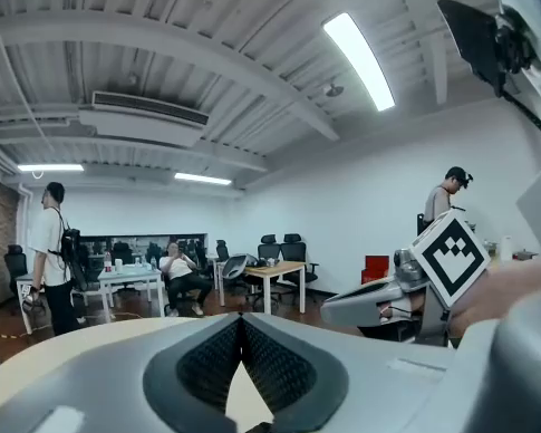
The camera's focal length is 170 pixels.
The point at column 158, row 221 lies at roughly 363.8 centimeters from the camera.
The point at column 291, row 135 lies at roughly 312.4 centimeters from the camera.
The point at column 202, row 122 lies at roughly 191.2 centimeters from the camera.
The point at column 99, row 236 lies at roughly 259.4 centimeters from the camera.
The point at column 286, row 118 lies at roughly 261.3 centimeters from the camera.
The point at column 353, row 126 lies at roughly 260.6 centimeters from the camera.
